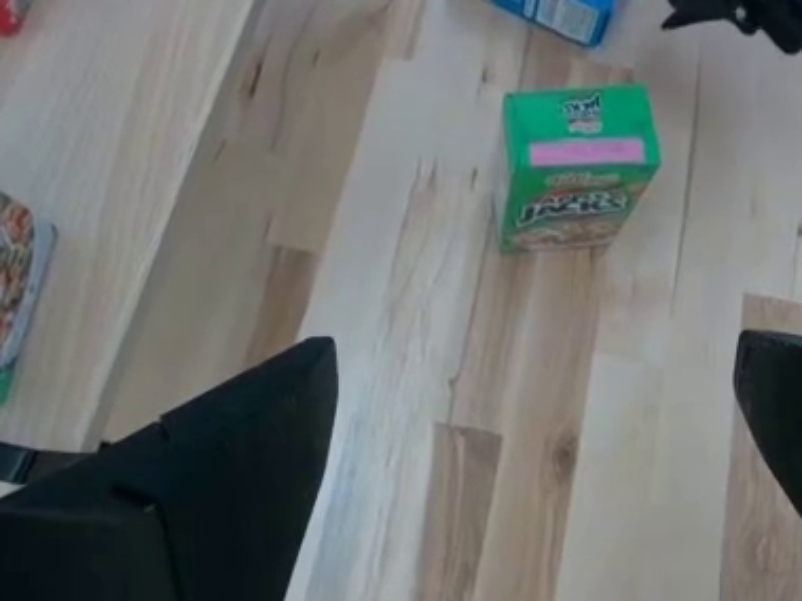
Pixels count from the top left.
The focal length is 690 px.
Operator: How far apart sideways are the gripper tips and the green cereal box at pixel column 580, row 138, and in what direction? No need to be exact. Spell it out.
Robot: Right four centimetres
Operator: How much further along its pointing direction must the tool tip go to reach the level of the green cereal box at pixel column 580, row 138? No need to be exact. Spell it out.
Robot: Twenty-three centimetres
